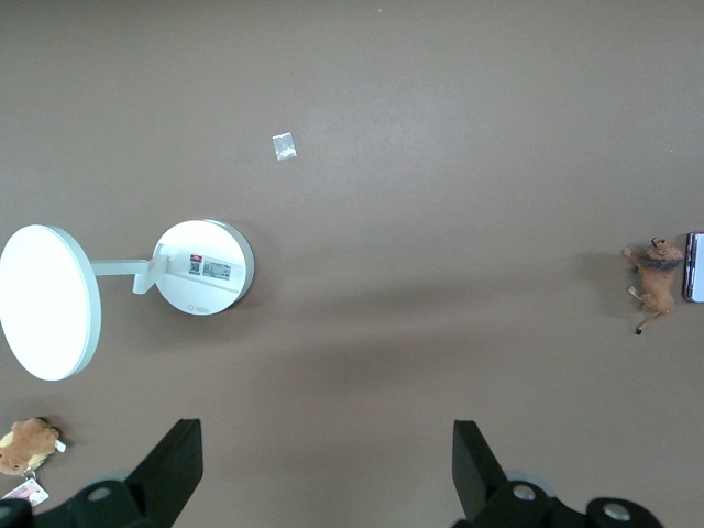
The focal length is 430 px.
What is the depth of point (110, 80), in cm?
52.2
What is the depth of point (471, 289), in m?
0.539
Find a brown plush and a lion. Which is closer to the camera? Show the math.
Brown plush: pixel (28, 442), depth ≈ 56.8 cm
Lion: pixel (655, 283), depth ≈ 48.1 cm
Comparison: 48.1 < 56.8
Answer: lion
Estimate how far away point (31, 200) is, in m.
0.548
